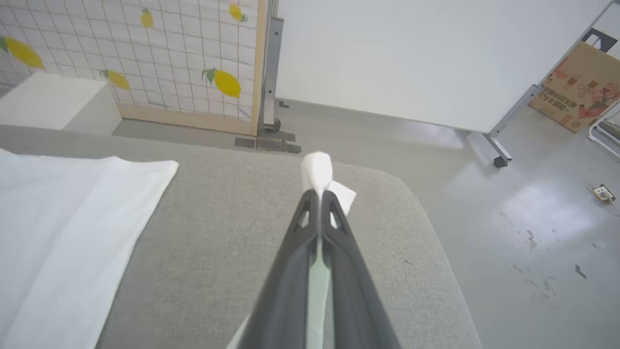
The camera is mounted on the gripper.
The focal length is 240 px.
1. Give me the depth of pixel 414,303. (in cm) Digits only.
28.5
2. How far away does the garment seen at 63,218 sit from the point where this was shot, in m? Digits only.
0.240
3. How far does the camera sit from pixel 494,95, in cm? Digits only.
101.8
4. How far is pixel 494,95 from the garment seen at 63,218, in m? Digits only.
1.364
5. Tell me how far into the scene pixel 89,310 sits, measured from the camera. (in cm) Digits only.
19.8
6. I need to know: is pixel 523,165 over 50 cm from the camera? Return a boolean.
true
